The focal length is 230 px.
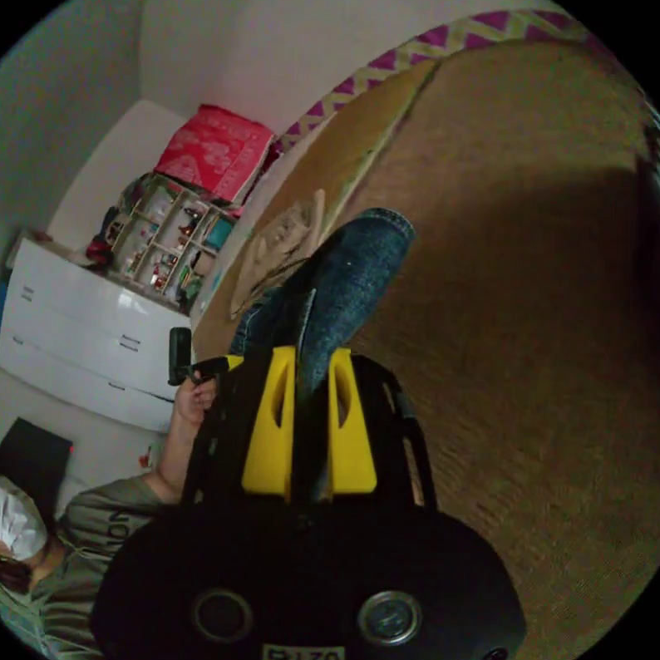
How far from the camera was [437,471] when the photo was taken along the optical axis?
18.9cm

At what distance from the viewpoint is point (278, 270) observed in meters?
0.58

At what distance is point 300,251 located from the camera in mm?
544

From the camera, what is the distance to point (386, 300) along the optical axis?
333 mm

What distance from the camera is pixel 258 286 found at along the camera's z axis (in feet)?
2.10

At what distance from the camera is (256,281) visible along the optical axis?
2.115 feet
